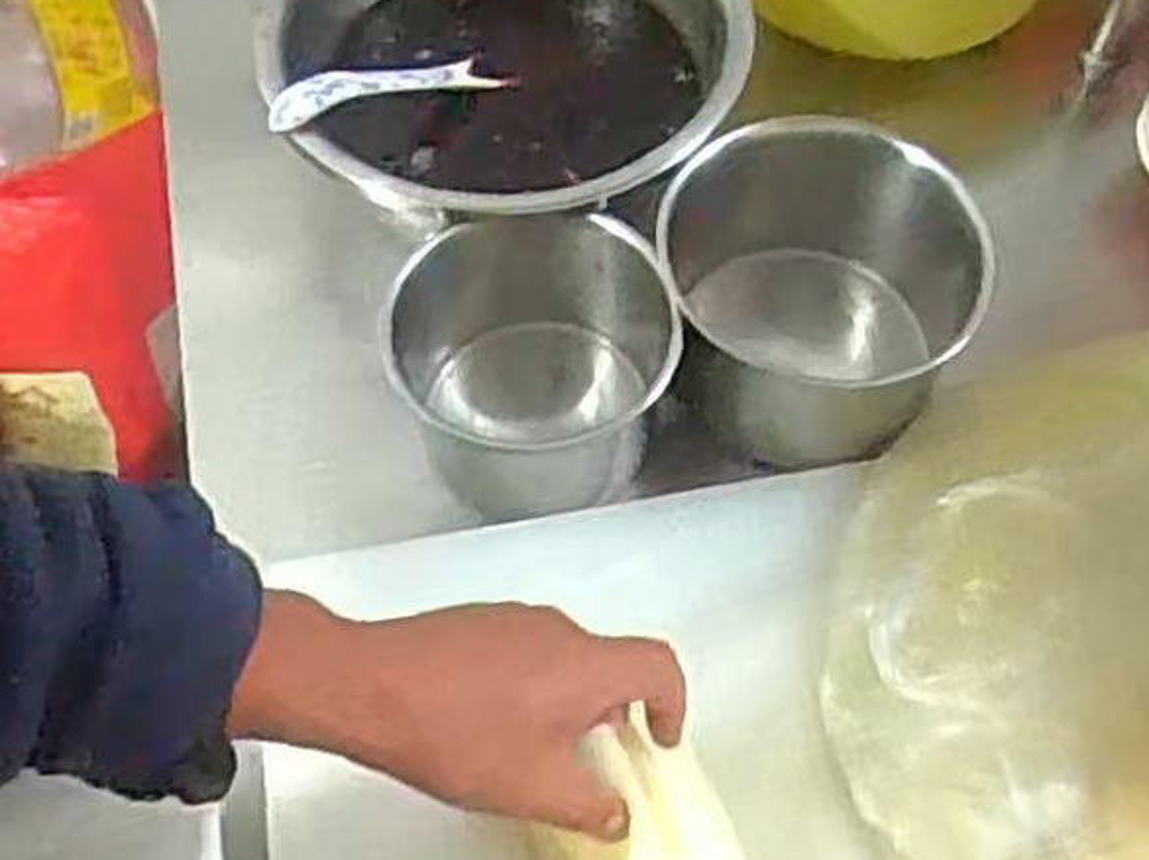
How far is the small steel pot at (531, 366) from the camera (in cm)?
67.6
